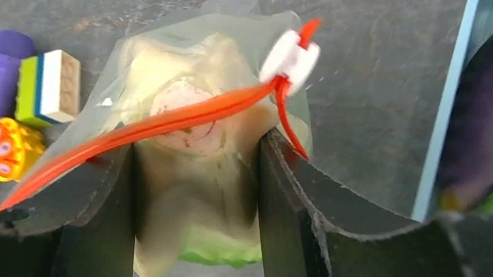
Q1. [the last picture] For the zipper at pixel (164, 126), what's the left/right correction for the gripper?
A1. 1.0 centimetres left.

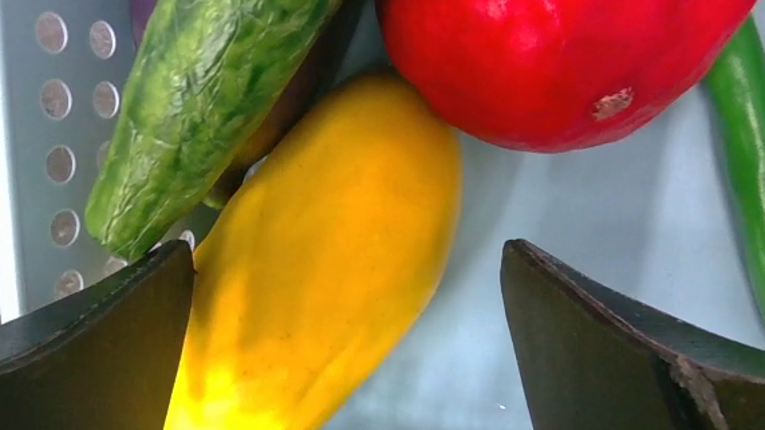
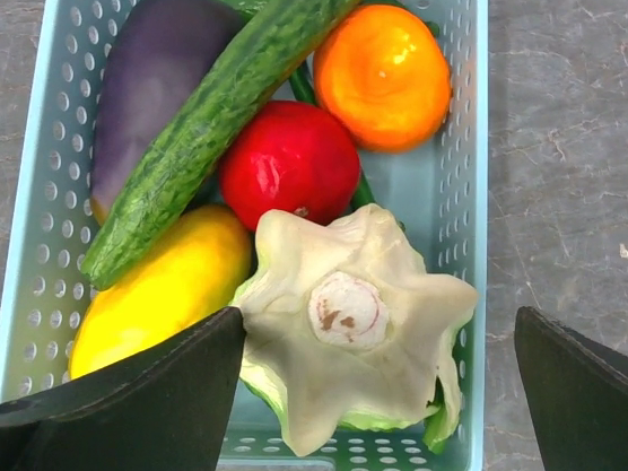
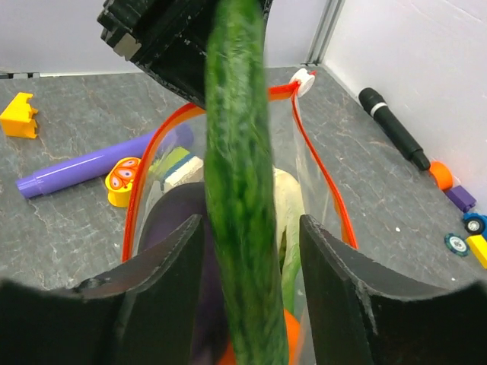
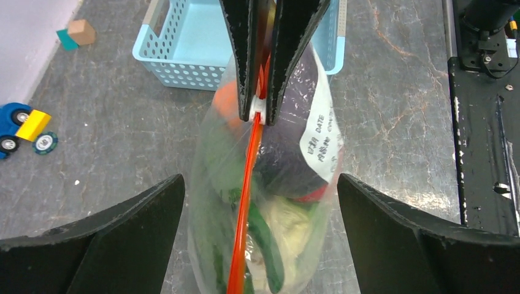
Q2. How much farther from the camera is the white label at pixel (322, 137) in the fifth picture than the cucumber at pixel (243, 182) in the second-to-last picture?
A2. 5.2 centimetres.

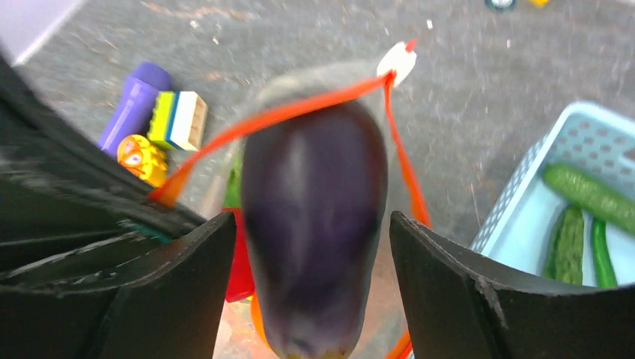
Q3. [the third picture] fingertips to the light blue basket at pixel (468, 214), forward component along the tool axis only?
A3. 9.2 centimetres.

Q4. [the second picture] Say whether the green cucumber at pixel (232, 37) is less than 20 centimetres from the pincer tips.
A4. Yep.

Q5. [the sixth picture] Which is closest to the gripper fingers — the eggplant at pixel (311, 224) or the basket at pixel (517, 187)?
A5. The eggplant.

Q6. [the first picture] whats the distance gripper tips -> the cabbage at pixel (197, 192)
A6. 2.7 centimetres.

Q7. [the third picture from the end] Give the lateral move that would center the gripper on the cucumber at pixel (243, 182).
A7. 0.3 centimetres left.

